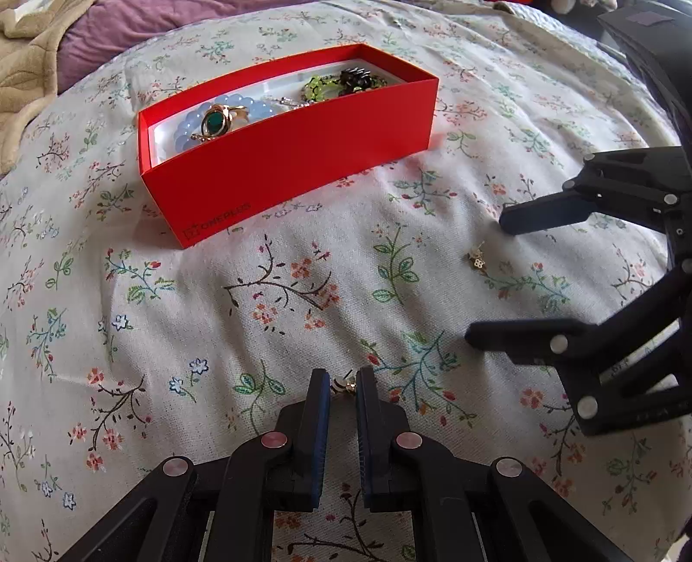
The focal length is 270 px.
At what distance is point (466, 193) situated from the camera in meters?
0.178

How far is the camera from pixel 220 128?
0.154 m

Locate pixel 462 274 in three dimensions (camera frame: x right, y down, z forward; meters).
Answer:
(0.058, -0.008, 0.153)

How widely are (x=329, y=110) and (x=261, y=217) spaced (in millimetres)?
71

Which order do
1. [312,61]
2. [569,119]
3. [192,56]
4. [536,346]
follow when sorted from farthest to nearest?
[192,56] → [569,119] → [312,61] → [536,346]

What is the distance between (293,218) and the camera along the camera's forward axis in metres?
0.170

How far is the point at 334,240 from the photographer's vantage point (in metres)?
0.161

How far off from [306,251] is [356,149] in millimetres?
73

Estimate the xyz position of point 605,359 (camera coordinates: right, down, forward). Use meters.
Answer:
(0.085, 0.022, 0.077)

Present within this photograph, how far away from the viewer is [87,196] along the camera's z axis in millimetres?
186

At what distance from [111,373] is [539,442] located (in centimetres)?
19.9

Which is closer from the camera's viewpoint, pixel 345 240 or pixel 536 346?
pixel 536 346

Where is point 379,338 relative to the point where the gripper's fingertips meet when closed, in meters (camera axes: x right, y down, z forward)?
(0.015, -0.014, 0.006)

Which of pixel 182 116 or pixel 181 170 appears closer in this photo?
pixel 181 170

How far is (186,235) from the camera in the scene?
0.161 metres

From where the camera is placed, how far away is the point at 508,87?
0.870ft

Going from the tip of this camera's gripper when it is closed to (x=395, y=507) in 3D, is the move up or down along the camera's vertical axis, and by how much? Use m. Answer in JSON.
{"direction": "down", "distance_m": 0.019}

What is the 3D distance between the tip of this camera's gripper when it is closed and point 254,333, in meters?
0.045

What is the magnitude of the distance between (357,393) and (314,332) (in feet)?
0.136

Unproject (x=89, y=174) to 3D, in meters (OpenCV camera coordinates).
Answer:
(-0.230, -0.104, 0.200)

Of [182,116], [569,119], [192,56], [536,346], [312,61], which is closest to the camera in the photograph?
[536,346]

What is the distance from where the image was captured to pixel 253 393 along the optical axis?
0.408 feet

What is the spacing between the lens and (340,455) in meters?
0.110

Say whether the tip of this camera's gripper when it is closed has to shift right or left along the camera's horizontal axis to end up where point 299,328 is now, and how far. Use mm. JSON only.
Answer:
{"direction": "left", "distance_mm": 20}

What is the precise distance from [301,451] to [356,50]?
10.54 inches

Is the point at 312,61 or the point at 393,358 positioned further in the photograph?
the point at 312,61

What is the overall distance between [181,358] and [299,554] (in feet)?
0.324
